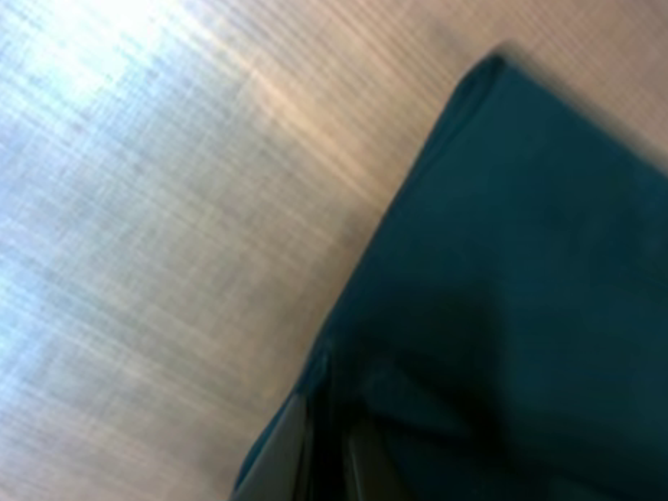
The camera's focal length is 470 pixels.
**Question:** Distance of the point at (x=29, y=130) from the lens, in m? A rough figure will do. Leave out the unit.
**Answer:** 0.11

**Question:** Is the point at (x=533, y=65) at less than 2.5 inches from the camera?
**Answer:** nope

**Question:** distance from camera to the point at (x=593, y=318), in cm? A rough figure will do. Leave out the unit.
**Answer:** 15

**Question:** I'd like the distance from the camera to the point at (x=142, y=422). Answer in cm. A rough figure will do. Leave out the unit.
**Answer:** 13

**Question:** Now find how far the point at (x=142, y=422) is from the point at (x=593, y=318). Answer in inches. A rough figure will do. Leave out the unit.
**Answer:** 6

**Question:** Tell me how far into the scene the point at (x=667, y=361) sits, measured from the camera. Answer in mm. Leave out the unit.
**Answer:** 159

